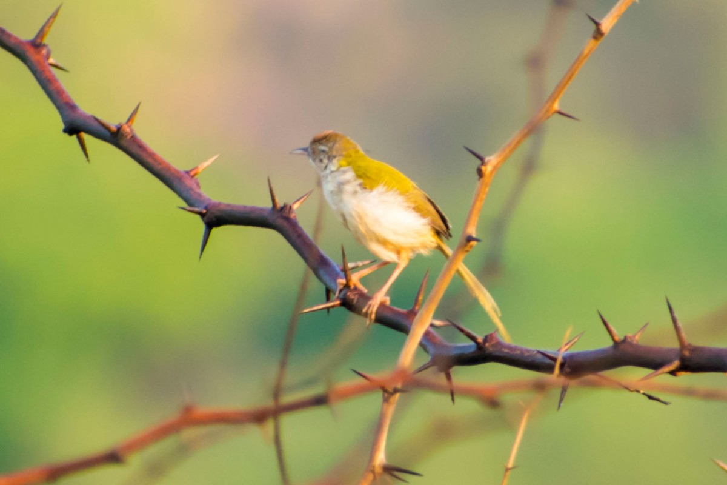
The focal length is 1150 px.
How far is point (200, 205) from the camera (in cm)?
32.7
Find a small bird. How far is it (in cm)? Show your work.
Position in the image: (384, 212)
Opposite edges: (312, 138), (504, 334)
Size in the image = √((504 − 312)² + (334 − 138)²) = 274 px
True size ≈ 10.4 cm
Depth = focal length × true size / size in the image = 1150 × 10.4 / 274 = 43.6 cm
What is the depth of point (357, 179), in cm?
44.1
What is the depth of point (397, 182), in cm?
43.9
